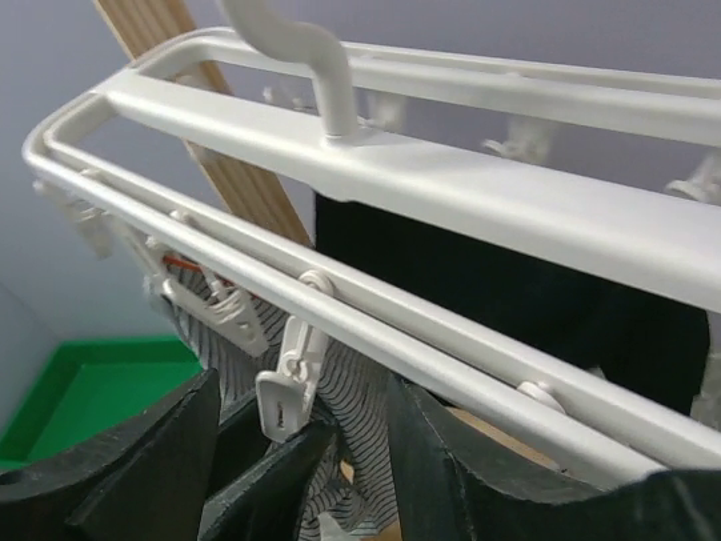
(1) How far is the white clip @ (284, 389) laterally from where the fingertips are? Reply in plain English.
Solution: Relative to the jaws, the side-to-side position of the white clip @ (284, 389) is 0.6 cm to the left.
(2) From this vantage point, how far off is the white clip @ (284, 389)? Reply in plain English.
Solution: By my estimate, the white clip @ (284, 389) is 17.1 cm from the camera.
